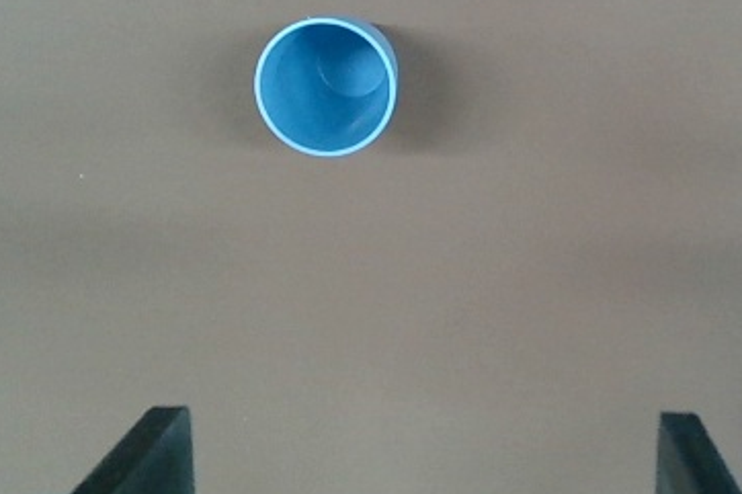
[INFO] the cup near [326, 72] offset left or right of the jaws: 9.4 cm to the left
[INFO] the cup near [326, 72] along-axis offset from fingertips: 39.0 cm
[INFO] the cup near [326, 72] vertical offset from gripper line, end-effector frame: 6.3 cm up
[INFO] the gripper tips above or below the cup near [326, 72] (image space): below
